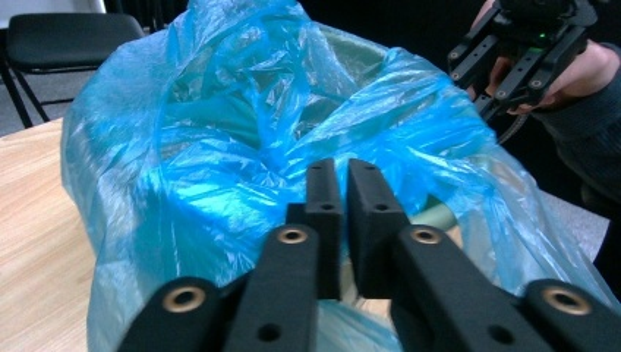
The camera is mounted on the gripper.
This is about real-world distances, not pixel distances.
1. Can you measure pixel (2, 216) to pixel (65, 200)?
50 millimetres
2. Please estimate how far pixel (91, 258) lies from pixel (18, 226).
84 millimetres
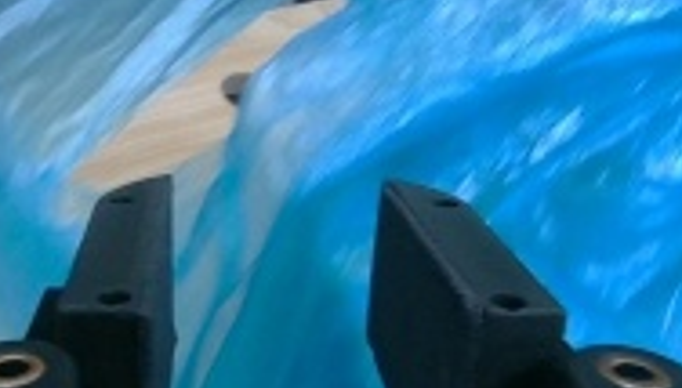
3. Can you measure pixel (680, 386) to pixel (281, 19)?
579 millimetres
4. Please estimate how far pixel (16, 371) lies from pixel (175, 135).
421 millimetres
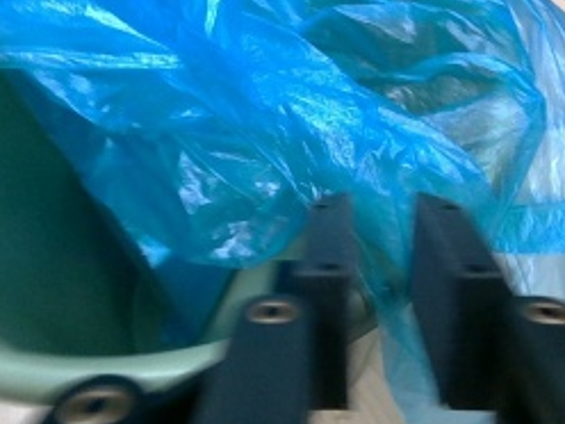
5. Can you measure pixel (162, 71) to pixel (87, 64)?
17 millimetres
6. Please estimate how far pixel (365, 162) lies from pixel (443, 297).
50 millimetres
